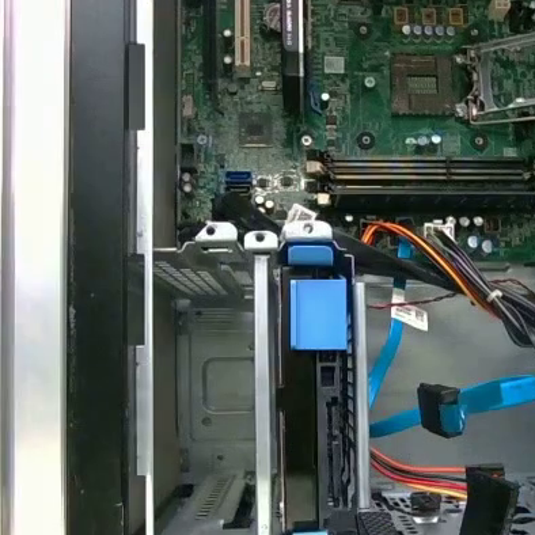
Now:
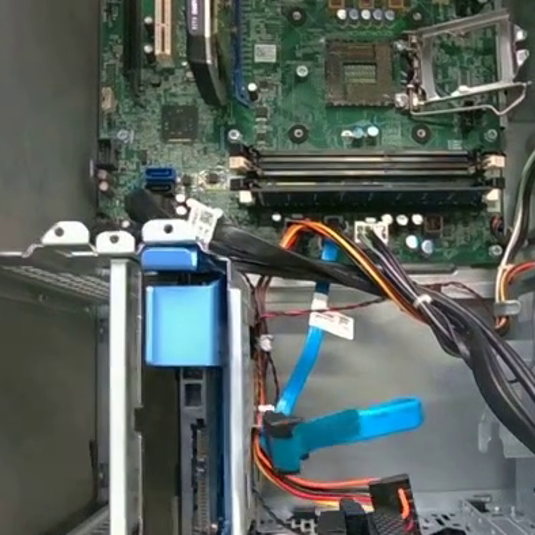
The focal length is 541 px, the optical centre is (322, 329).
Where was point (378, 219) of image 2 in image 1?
[443, 220]
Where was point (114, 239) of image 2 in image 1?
[260, 237]
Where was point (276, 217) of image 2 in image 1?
[348, 218]
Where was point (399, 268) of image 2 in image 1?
[472, 265]
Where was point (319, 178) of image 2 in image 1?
[389, 182]
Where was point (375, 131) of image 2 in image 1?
[438, 138]
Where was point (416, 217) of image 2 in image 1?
[477, 219]
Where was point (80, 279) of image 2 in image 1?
[192, 273]
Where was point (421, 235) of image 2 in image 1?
[481, 235]
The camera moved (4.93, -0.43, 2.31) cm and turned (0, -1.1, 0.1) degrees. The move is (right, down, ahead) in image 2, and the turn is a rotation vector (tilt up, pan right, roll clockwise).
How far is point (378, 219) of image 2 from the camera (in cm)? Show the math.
Match in image 1: (443, 220)
Lens distortion: small
With the camera's turn undone = (443, 220) rotated by (0, 1.1, -0.1) degrees = (454, 219)
Shift in x = 454 − 378 = 76 px
Pixels from centre = 454 − 322 = 132 px
Depth = (focal length × move right − pixels from centre × move ahead) ÷ shift = (541 × 4.93 − 132 × 2.31) ÷ 76 = (2667.13 − 304.92) ÷ 76 = 2362.21 ÷ 76 = 31.1 cm
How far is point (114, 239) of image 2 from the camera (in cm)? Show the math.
Match in image 1: (260, 237)
Lens distortion: small
With the camera's turn undone = (260, 237) rotated by (0, 1.1, -0.1) degrees = (270, 237)
Shift in x = 270 − 114 = 156 px
Pixels from centre = 270 − 322 = -52 px
Depth = (focal length × move right − pixels from centre × move ahead) ÷ shift = (541 × 4.93 − (-52) × 2.31) ÷ 156 = (2667.13 − (-120.12)) ÷ 156 = 2787.25 ÷ 156 = 17.9 cm
